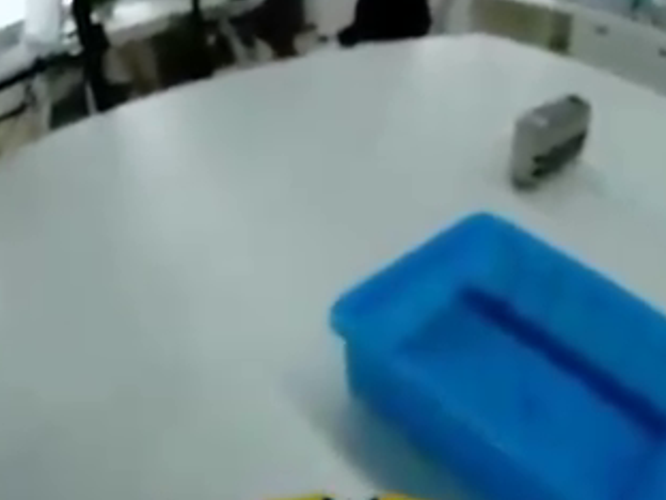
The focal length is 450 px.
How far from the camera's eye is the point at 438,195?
1.217 ft

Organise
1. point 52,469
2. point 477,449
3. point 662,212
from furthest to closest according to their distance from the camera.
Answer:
point 662,212 > point 52,469 > point 477,449

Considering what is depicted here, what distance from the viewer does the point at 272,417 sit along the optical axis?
0.211 metres

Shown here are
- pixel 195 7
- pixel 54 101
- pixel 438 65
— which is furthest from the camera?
pixel 54 101

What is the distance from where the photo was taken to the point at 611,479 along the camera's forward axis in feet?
0.548

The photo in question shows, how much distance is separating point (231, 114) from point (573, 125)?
39.4cm

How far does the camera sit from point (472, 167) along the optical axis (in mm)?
412

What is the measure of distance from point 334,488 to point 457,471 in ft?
0.181

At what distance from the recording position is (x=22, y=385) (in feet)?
0.725

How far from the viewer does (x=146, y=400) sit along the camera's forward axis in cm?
21.8

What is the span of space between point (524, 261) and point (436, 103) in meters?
0.378

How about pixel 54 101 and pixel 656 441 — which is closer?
pixel 656 441

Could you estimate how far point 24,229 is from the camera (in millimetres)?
360

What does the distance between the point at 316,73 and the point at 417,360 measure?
560mm

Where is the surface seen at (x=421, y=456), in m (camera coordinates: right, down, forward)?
(0.041, 0.095, 0.192)

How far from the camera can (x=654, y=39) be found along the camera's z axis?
1.648m

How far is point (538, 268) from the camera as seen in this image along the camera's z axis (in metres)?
0.230

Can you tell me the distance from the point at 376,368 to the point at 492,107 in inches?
18.57

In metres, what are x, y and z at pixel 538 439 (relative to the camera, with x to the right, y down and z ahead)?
(0.100, 0.091, 0.191)

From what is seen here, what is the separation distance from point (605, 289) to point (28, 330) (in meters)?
0.356

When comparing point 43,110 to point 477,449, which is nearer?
point 477,449

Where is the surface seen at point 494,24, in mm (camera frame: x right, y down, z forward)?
(1108, -1586, 2747)

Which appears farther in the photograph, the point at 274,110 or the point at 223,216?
the point at 274,110
